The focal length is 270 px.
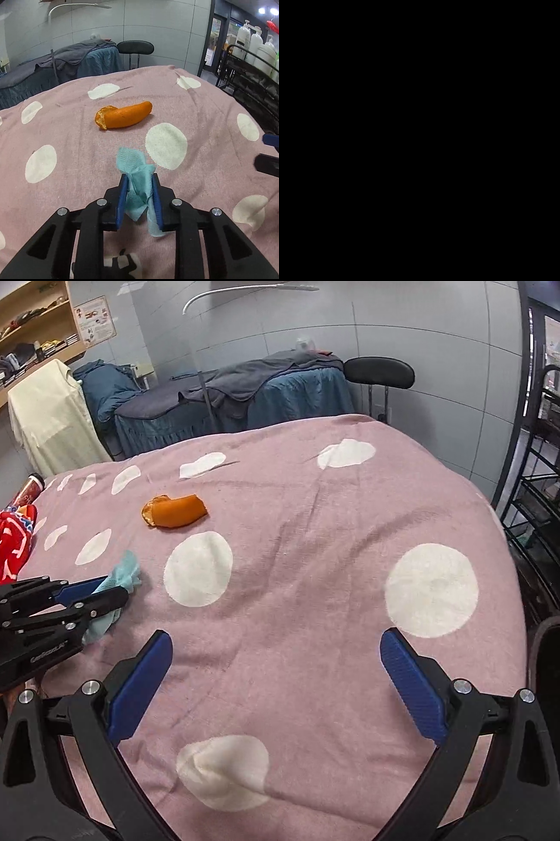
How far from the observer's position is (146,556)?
0.244 meters

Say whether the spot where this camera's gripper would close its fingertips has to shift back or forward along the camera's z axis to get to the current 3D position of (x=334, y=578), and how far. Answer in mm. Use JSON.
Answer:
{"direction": "forward", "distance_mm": 61}

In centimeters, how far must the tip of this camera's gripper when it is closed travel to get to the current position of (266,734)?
7.5

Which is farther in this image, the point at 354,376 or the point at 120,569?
the point at 354,376

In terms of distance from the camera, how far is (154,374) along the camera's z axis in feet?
6.799

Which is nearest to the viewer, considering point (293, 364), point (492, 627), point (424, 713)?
point (424, 713)

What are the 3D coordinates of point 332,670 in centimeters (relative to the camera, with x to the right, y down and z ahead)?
(3.5, 7.3, 16.5)

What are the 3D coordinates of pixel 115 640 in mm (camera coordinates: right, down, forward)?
(-140, 68, 188)

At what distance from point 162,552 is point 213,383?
2.536 feet

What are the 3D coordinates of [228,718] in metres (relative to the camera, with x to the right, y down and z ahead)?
(-0.037, 0.114, 0.164)

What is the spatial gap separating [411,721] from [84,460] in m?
1.707

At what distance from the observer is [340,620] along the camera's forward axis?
0.179 metres

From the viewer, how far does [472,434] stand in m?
0.793

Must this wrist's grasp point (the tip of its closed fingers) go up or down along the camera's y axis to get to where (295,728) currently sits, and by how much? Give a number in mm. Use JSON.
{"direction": "down", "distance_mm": 68}

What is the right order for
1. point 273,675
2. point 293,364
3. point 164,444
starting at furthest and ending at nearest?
point 164,444
point 293,364
point 273,675

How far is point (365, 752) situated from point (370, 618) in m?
0.086

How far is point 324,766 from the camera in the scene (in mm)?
100

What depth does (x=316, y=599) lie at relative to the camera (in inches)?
7.62

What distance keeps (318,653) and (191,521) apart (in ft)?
0.568

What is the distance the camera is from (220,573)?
22.4 cm

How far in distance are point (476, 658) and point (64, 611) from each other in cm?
26.6

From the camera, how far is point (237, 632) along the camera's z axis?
0.693ft

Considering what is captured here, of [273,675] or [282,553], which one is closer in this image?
[273,675]

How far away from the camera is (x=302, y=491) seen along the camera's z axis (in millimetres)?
239

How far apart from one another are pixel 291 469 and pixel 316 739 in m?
0.243

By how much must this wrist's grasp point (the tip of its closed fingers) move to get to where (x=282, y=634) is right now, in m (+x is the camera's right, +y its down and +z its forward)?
(0.003, 0.020, 0.069)

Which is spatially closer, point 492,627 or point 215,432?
point 492,627
